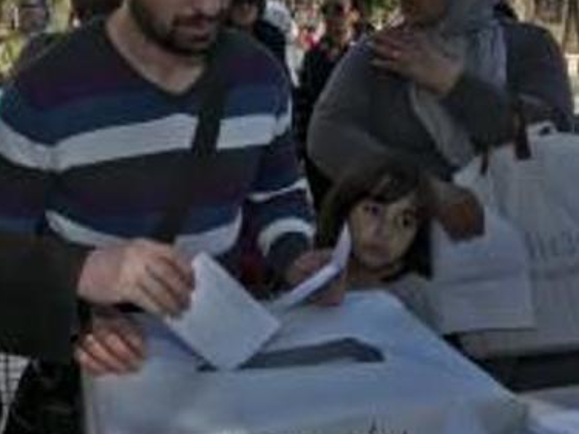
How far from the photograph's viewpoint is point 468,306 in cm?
203

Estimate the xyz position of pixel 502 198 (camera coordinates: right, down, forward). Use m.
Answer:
(0.41, -0.04, 2.13)

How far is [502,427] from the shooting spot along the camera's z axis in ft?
4.10

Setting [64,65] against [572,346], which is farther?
[572,346]

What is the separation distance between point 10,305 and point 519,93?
147cm

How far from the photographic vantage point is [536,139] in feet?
7.20

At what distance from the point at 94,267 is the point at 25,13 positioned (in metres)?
6.62

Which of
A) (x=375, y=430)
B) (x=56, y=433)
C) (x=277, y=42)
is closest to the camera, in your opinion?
(x=375, y=430)

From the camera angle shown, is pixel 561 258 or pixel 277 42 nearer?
pixel 561 258

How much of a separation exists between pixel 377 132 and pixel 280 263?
0.65 m

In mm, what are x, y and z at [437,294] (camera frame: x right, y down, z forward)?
(275, 144, 2039)

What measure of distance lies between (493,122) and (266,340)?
3.63 ft

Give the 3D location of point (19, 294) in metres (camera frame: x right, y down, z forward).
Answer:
(-0.34, 0.10, 1.34)

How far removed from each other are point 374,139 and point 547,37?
0.53 meters

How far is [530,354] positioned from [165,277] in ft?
3.81

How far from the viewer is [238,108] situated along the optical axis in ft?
5.99

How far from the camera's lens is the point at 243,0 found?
153 inches

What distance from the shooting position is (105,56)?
5.74 ft

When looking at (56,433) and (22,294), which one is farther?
(56,433)

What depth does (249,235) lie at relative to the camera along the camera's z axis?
198 cm

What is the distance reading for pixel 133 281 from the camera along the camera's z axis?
1254 mm

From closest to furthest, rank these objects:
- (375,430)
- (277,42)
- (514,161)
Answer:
(375,430) → (514,161) → (277,42)

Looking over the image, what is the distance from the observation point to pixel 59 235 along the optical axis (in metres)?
1.76
